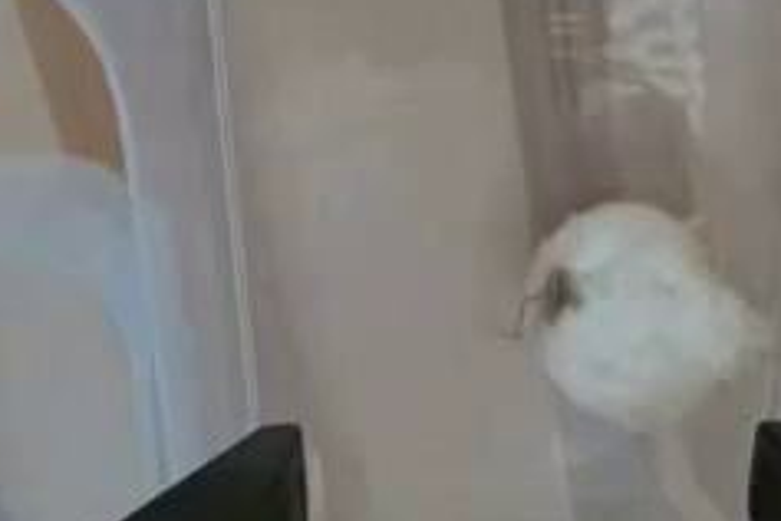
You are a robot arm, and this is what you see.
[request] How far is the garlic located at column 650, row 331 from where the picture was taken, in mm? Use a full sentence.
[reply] The camera is separated from the garlic located at column 650, row 331 by 193 millimetres.
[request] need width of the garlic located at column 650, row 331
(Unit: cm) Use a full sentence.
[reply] Measured across, the garlic located at column 650, row 331 comes to 3.5 centimetres.
